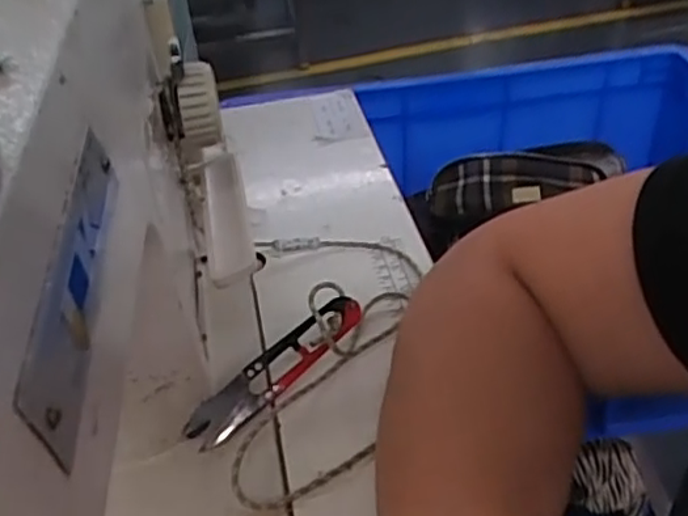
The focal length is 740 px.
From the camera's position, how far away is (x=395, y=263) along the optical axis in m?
0.46

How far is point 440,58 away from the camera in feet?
7.62

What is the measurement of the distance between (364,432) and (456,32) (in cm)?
221.0

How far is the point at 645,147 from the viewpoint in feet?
2.66

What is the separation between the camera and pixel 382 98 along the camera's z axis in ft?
2.58

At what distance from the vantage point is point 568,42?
8.129ft

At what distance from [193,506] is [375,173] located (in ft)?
1.30

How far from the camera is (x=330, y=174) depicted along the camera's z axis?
0.65m

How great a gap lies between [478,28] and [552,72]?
1.73 metres

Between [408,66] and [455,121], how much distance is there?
5.707 feet

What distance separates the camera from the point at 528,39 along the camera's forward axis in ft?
8.50

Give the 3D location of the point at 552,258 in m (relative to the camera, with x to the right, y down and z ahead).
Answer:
(0.091, 0.000, 0.327)

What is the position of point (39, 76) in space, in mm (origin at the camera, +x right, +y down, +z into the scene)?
(-83, -49, 198)

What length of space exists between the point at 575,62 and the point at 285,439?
2.044ft

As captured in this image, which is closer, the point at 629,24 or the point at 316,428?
the point at 316,428

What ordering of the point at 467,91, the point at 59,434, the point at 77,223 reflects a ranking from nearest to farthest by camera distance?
the point at 59,434
the point at 77,223
the point at 467,91

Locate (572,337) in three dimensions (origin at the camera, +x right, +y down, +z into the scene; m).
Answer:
(0.097, 0.034, 0.320)

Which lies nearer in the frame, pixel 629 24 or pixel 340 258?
pixel 340 258

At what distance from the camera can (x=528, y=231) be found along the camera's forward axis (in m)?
0.34

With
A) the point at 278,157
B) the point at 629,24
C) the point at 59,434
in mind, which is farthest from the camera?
the point at 629,24

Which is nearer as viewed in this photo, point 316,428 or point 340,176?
point 316,428

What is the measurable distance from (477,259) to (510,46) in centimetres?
234.5

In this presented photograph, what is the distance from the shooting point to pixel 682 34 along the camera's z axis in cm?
238.1
